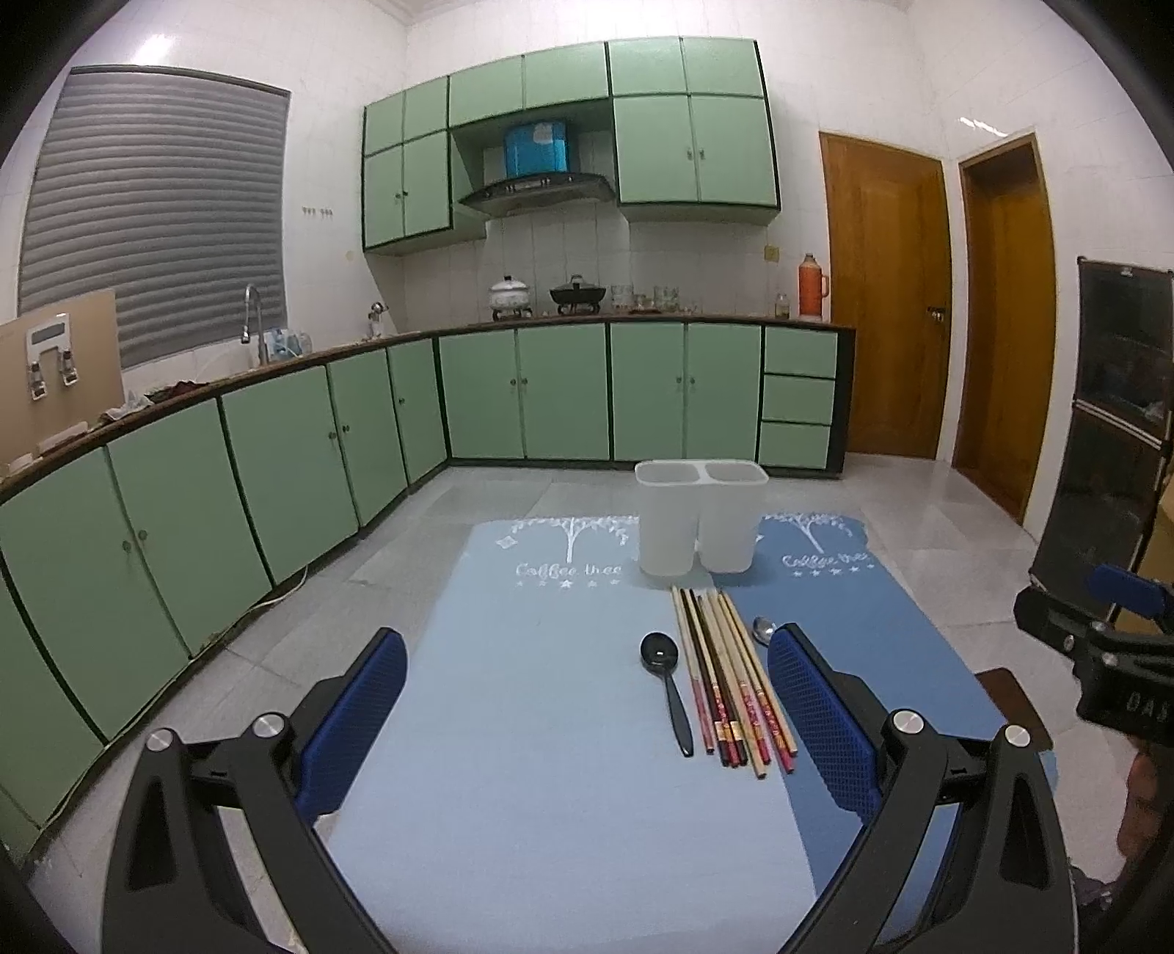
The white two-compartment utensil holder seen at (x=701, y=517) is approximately 15cm in width.
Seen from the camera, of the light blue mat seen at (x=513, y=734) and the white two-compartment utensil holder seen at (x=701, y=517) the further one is the white two-compartment utensil holder.
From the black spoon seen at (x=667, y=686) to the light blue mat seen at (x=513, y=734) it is 14cm.
